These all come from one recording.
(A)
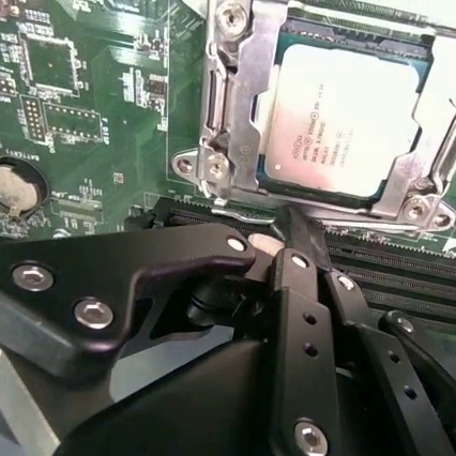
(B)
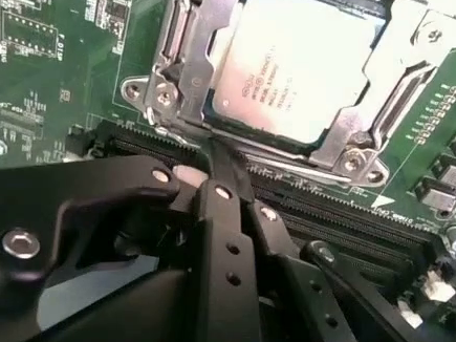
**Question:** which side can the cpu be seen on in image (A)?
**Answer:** Right.

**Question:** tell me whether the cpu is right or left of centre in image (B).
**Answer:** Right.

